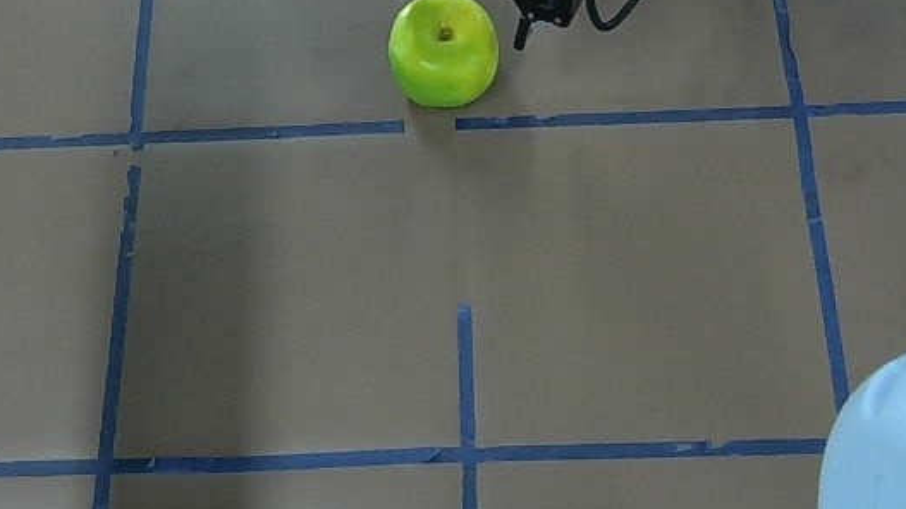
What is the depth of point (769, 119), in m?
0.87
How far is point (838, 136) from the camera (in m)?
0.86
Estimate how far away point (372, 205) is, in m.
0.86
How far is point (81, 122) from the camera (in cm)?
90.4
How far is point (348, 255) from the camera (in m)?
0.84
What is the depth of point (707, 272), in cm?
83.1
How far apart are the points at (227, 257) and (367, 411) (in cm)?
15.1
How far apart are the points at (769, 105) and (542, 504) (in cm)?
33.0
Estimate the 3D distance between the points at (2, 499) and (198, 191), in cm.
24.3
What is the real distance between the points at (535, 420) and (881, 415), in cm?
55.0
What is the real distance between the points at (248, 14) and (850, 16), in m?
0.46
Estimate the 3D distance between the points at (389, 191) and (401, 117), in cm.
6.1
